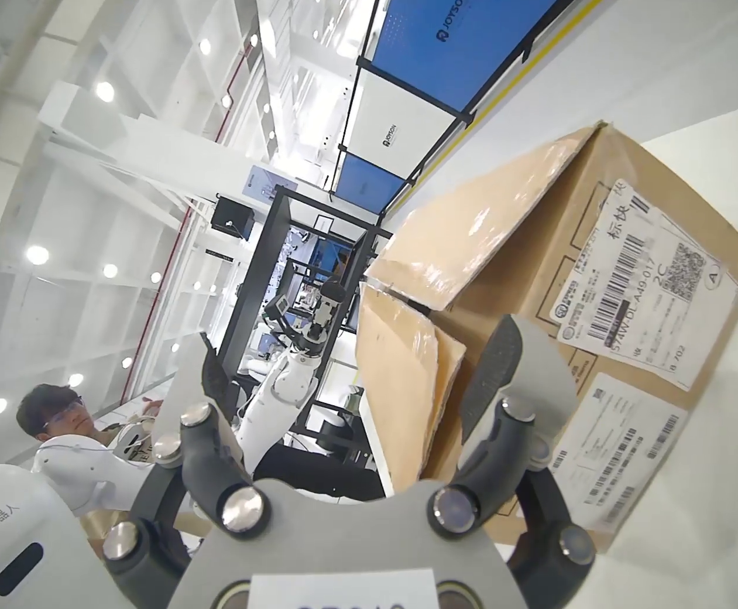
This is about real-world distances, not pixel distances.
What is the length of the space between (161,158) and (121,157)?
0.482 m

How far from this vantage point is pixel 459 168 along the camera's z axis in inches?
95.83

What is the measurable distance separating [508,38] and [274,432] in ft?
8.669

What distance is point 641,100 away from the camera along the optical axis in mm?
961

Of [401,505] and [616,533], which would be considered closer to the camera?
[401,505]

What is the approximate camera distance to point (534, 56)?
185.7cm

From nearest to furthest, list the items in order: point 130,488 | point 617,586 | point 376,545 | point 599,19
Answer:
point 376,545 → point 617,586 → point 130,488 → point 599,19

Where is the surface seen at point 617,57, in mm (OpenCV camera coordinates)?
(1115, -1103, 1125)

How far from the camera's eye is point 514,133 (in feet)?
5.870

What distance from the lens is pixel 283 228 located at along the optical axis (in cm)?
115.8

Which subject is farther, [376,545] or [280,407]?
[280,407]

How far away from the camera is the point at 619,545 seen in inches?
7.23

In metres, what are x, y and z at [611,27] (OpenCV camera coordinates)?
(1.191, -1.359, 1.206)

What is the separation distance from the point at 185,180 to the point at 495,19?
11.899 ft

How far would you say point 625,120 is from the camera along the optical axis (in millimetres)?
1011

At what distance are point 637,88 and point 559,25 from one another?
1.174 meters

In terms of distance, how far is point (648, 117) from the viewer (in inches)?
35.97

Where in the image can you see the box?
(582,240)
